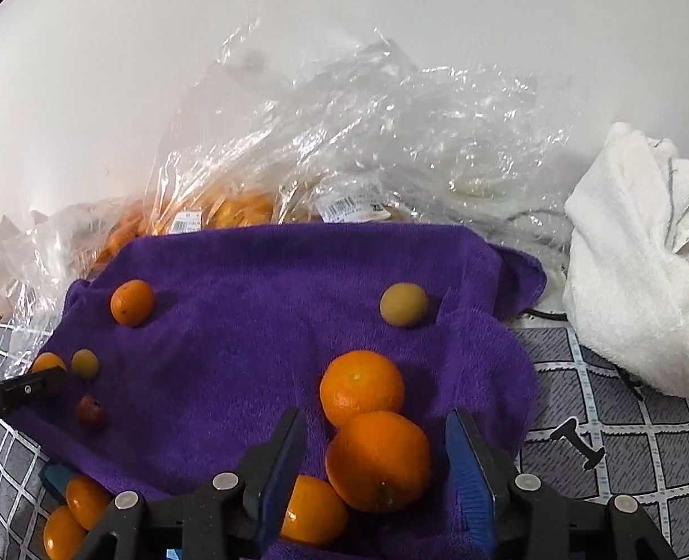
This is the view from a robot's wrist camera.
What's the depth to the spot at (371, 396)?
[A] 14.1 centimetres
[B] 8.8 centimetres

[A]

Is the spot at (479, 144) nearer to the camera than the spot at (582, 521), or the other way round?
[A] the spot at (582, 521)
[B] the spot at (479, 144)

[A]

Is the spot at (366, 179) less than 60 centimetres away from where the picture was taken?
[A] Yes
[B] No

[A]

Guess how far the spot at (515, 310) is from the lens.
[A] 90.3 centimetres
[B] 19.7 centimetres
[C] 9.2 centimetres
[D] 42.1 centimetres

[B]

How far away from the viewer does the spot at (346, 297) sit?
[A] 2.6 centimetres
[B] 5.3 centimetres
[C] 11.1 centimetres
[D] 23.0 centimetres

[D]

